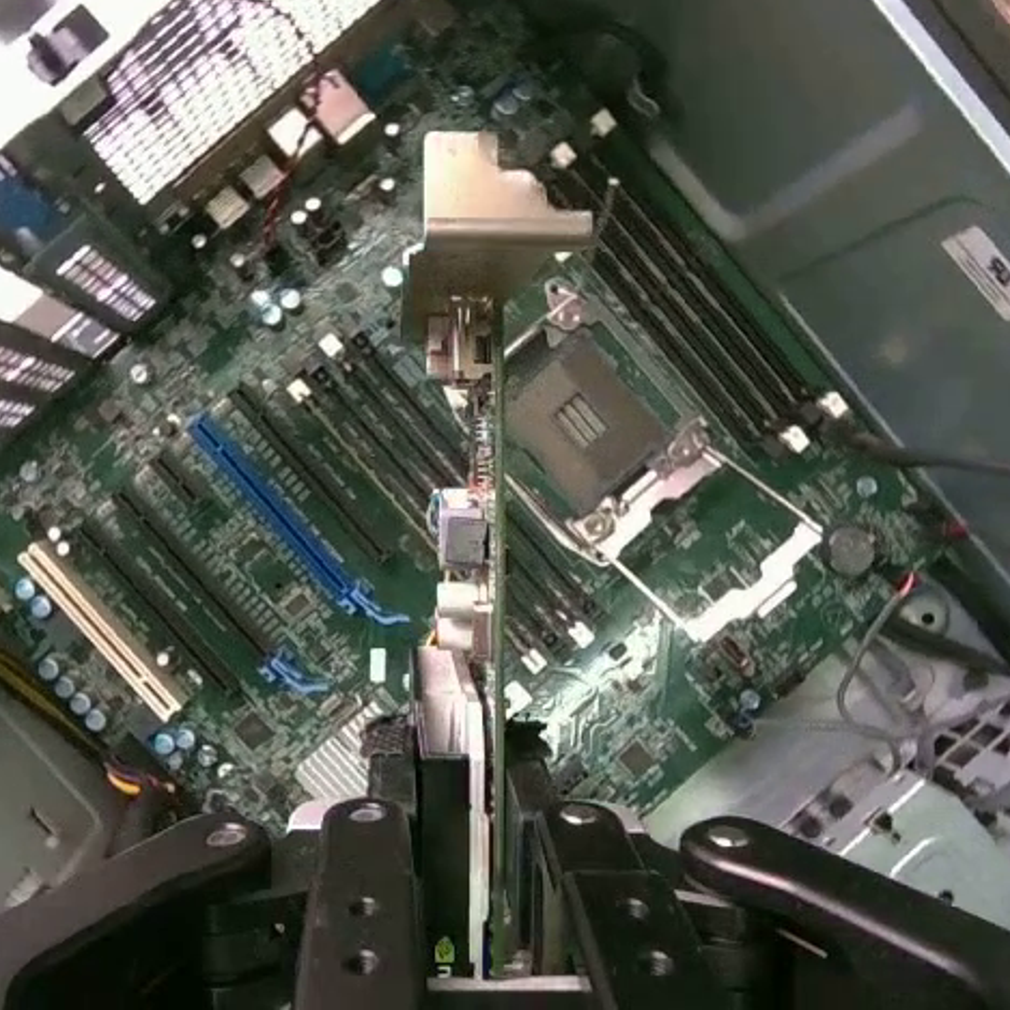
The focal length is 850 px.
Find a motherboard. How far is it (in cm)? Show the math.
Pixel: (205, 545)
Edge pixels: (143, 741), (722, 249)
Apparent size = √((722 - 143)² + (741 - 249)²) = 760 px
Actual size ≈ 30.6 cm
Depth = focal length · actual size / apparent size = 850 · 30.6 / 760 = 34.2 cm
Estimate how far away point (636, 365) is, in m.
0.343
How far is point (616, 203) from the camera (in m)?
0.338
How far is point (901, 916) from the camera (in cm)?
8.4
